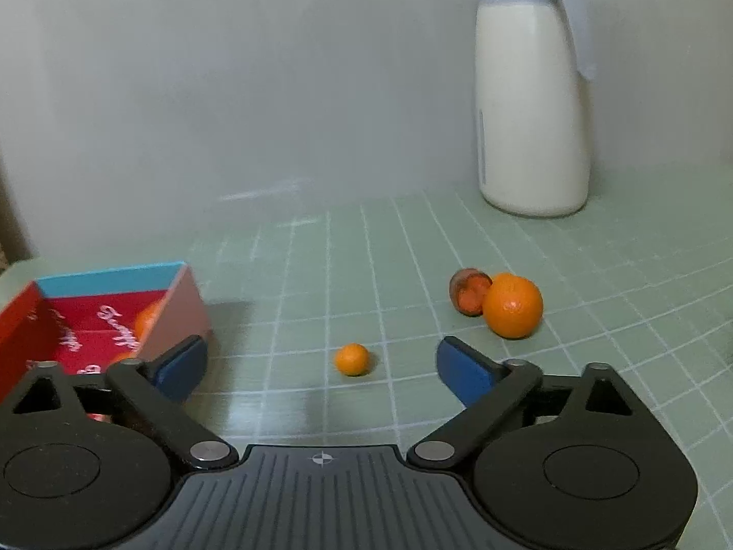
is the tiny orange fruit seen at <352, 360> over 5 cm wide no
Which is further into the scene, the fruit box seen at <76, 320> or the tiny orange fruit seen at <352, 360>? fruit box
